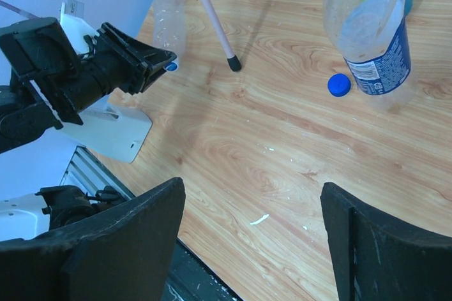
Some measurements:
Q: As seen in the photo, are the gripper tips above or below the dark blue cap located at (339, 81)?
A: below
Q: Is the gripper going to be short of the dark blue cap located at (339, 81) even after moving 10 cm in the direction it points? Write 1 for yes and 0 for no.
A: 1
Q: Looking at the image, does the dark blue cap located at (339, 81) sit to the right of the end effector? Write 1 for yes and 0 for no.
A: 1
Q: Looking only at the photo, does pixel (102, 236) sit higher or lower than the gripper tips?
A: lower
